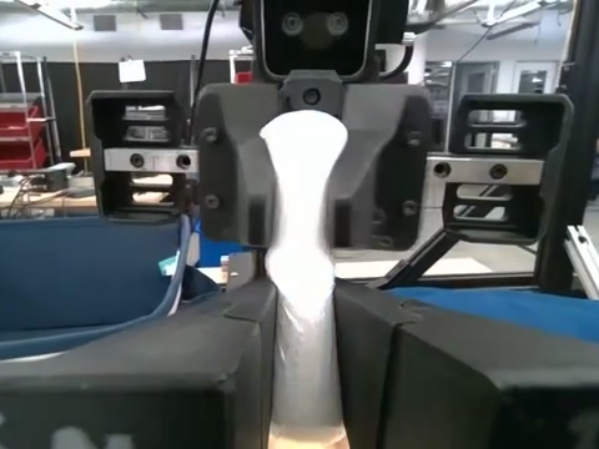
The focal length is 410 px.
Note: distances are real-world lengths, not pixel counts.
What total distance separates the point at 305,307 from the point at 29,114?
4.567 metres

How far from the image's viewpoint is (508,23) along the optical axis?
462.4 cm

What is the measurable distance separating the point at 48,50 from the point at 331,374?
4.982m

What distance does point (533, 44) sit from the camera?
4677mm

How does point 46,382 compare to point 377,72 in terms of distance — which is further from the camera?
point 377,72

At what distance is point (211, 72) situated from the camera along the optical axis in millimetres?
4029

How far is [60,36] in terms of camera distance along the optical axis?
3953mm

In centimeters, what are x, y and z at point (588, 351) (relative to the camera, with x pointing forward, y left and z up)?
(4.5, -3.0, -1.3)

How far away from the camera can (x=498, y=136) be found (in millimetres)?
167

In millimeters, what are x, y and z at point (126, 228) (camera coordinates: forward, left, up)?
(446, 198, -5)

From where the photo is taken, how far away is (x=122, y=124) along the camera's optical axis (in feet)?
0.546

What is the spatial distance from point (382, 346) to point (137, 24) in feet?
15.994

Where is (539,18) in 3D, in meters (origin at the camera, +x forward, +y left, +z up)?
(4.653, -2.610, 2.259)

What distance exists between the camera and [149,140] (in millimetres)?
167

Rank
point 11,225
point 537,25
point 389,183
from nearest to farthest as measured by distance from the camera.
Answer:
1. point 389,183
2. point 11,225
3. point 537,25

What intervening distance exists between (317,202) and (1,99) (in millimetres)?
4712

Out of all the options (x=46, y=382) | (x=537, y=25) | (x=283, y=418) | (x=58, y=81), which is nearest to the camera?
(x=46, y=382)

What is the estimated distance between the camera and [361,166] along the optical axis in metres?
0.110

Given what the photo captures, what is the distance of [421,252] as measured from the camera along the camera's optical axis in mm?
518

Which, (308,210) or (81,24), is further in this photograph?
(81,24)

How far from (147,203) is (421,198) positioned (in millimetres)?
117

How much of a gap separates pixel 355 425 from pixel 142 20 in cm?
487.5

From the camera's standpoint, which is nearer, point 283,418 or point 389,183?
point 283,418
